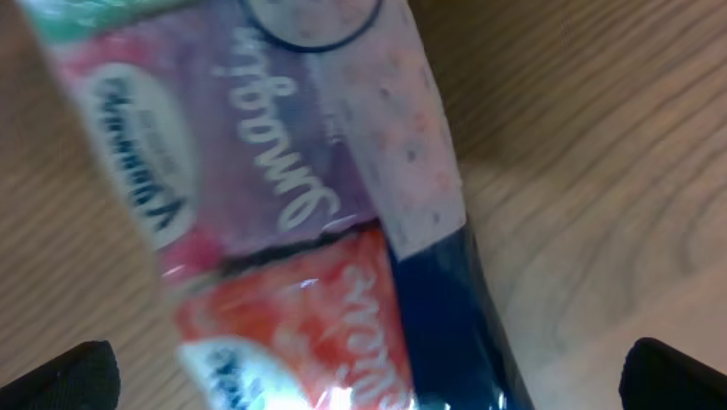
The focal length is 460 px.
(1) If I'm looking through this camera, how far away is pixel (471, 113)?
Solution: roughly 14.7 cm
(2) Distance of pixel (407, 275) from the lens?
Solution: roughly 8.9 cm
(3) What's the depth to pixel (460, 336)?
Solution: roughly 9.2 cm
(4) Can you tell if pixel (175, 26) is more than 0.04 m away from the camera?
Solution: yes
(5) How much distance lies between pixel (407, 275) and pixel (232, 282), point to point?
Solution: roughly 3.4 cm
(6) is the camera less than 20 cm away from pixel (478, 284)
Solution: yes
